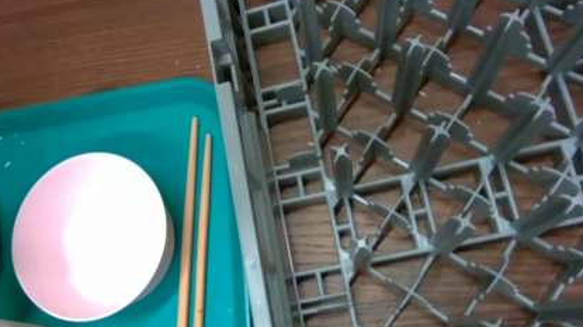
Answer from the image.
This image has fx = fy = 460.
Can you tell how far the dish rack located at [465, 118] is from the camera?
The camera depth at the dish rack located at [465, 118] is 0.329 meters.

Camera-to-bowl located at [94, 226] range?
In this image, the depth of the bowl located at [94, 226] is roughly 0.359 meters.

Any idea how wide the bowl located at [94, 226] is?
A grasp on the bowl located at [94, 226] requires a jaw opening of about 0.117 meters.

